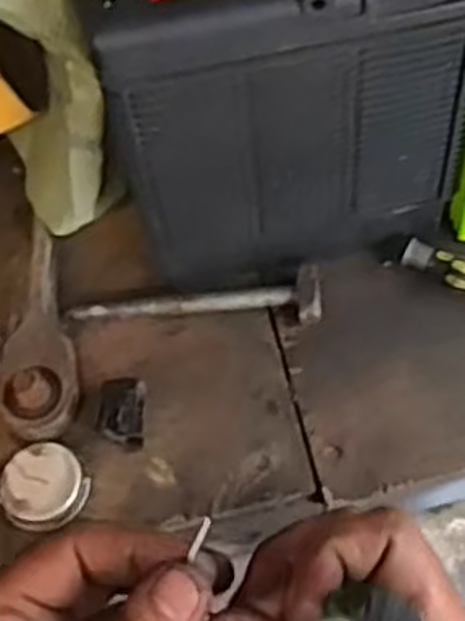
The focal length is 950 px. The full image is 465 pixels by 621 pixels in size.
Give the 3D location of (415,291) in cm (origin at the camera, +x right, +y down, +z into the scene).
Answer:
(10.4, -1.1, 53.1)

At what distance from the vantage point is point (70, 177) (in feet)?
1.677

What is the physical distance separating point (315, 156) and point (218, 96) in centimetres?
7.0

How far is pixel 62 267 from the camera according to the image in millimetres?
561

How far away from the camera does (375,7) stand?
384 millimetres

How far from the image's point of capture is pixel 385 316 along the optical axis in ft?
1.730

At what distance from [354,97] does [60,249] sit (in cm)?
21.1

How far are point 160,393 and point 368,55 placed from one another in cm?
21.5

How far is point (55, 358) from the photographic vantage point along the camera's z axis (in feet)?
1.689

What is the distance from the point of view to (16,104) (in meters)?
0.521

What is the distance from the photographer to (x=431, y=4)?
0.390 m

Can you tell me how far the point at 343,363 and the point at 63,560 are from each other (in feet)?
0.799

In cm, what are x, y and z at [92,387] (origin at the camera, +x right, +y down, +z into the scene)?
(-7.5, 4.2, 52.4)

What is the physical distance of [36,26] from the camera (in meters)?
0.437

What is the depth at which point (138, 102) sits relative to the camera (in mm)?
406

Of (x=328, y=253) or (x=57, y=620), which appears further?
(x=328, y=253)

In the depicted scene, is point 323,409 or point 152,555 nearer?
point 152,555

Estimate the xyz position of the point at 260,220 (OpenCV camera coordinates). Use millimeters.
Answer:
(15, -47, 496)

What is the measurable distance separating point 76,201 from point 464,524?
111.9 cm

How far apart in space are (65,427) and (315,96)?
22.0cm
